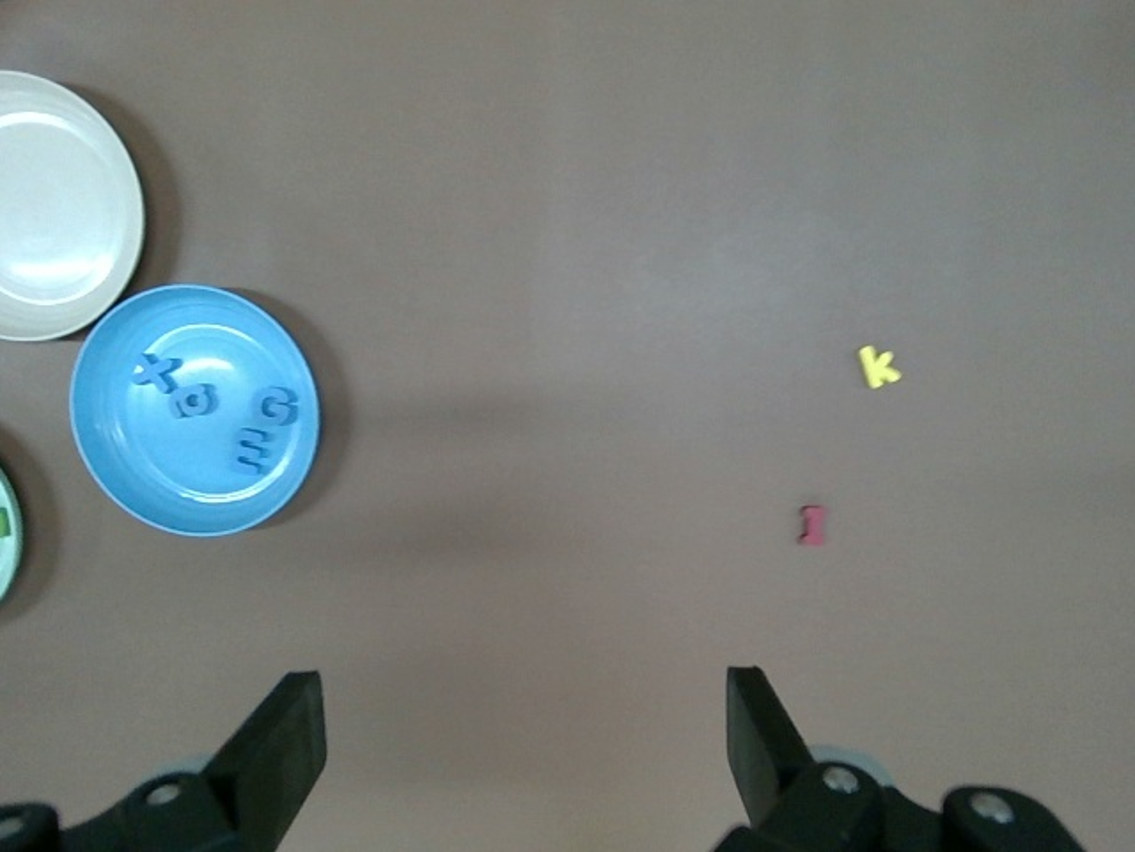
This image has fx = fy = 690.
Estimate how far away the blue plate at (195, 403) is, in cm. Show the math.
Actual span ≈ 19.8 cm
Edge pixels: (195, 286), (195, 535)
Apparent span = 535 − 286 = 249 px
Depth = focal length × actual span ÷ apparent span = 690 × 19.8 ÷ 249 = 54.9 cm
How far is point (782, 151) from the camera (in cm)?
51.9
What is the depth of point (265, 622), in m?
0.581
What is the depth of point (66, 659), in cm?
59.2
